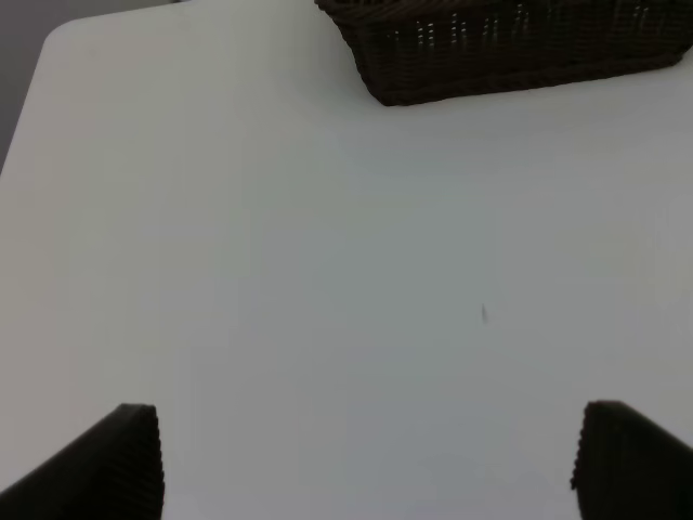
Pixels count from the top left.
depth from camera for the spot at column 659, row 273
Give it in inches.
15.9

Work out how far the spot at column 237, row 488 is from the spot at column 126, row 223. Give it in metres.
0.208

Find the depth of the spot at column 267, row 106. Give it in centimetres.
51.7

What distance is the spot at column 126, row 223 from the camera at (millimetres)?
462

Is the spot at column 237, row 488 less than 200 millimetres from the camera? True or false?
false

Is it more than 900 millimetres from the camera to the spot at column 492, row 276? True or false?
false

